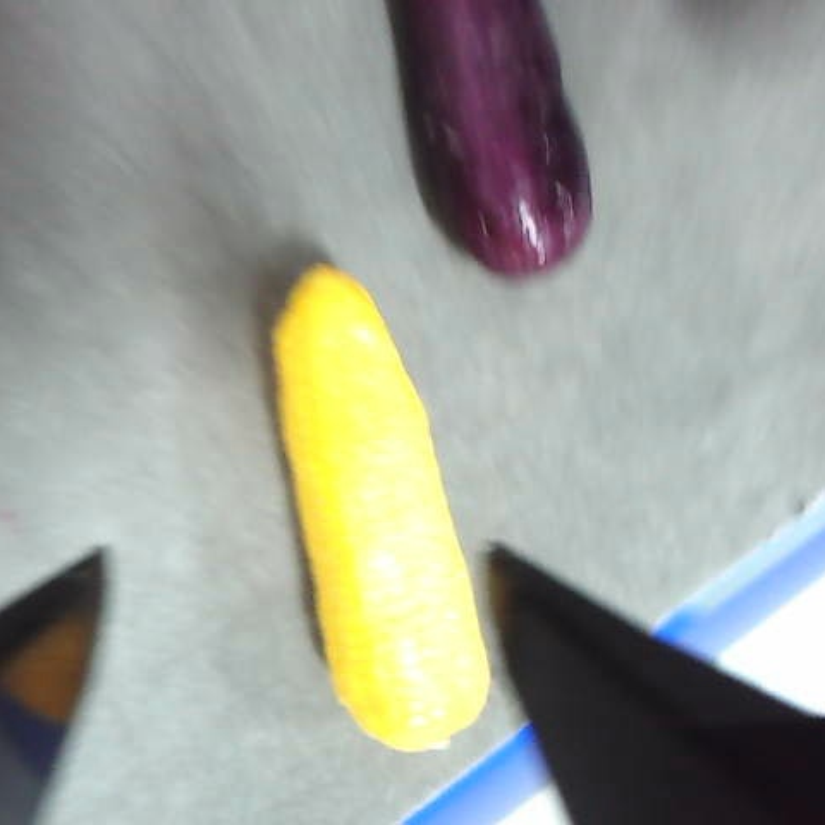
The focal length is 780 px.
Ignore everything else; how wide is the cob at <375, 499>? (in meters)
Somewhere near 0.041 m.
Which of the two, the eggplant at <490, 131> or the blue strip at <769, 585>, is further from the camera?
The blue strip is further.
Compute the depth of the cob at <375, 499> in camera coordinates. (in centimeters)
It's about 20.5 cm away.
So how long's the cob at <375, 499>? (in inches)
5.3 in, roughly.
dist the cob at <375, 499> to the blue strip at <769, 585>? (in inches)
Close to 7.3 in.
